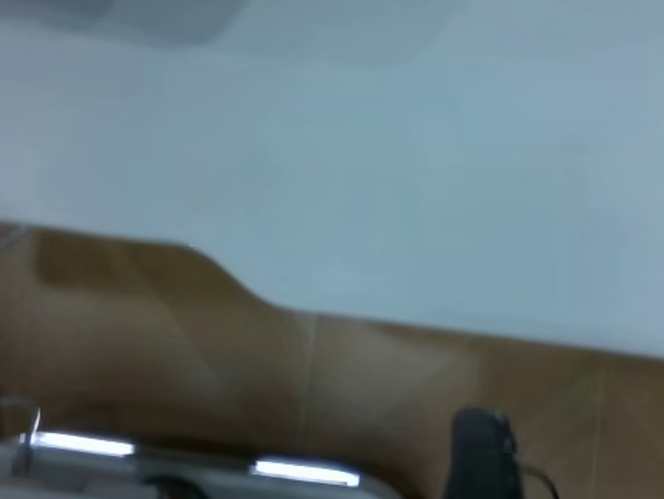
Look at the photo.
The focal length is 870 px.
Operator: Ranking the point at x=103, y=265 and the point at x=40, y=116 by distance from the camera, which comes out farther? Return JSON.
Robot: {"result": "point at x=103, y=265"}
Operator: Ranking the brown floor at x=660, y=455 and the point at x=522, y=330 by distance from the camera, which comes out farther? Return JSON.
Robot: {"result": "brown floor at x=660, y=455"}
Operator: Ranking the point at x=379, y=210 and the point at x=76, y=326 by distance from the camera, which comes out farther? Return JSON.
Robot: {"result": "point at x=76, y=326"}
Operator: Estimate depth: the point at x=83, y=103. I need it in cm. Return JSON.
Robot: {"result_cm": 43.0}
